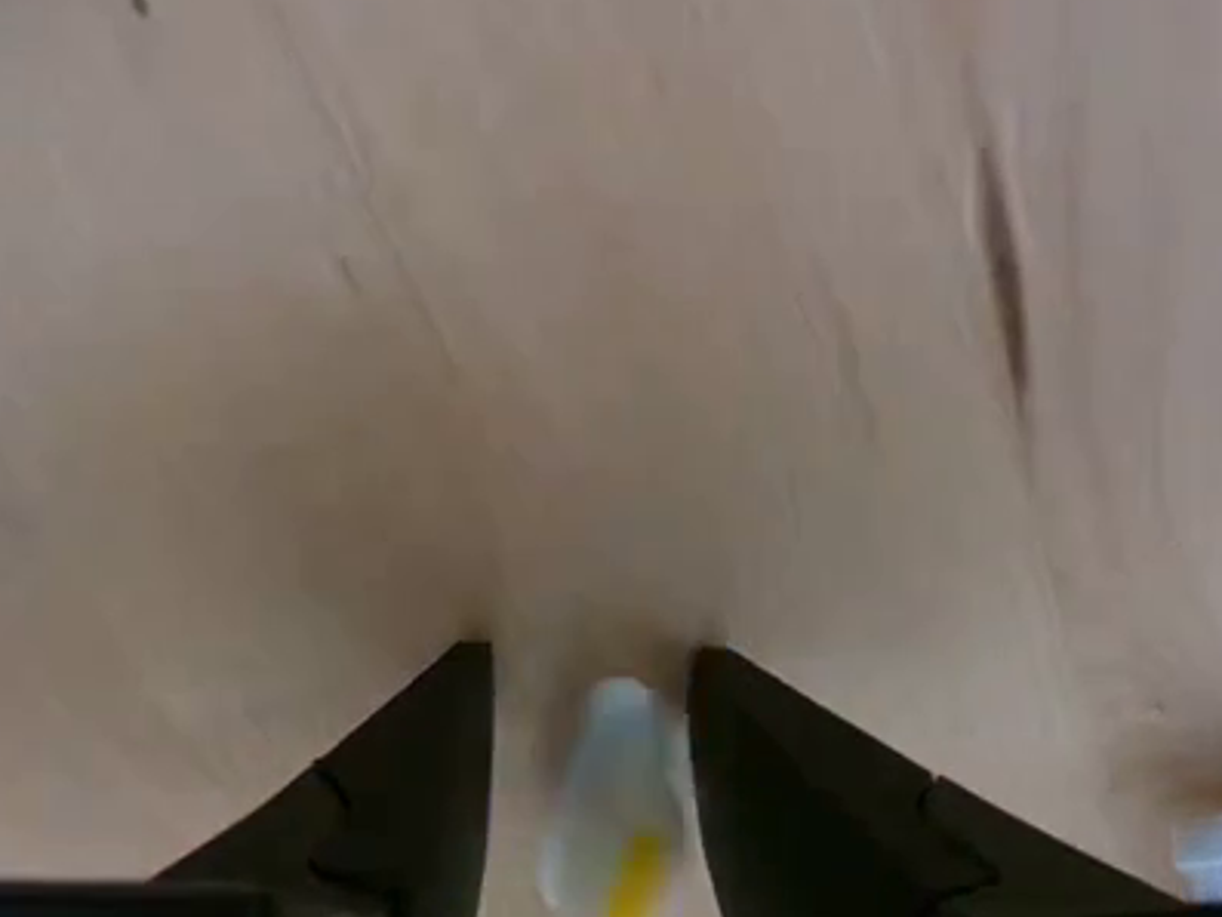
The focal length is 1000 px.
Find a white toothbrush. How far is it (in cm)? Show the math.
Position in the image: (614, 829)
Endpoints: (544, 859), (671, 884)
Apparent span = √((671 − 544)² + (884 − 859)²) = 129 px
True span ≈ 1.6 cm
Depth = focal length × true span / apparent span = 1000 × 1.6 / 129 = 12.4 cm
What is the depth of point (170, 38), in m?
0.084
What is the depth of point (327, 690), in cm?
10.9
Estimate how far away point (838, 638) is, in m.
0.106
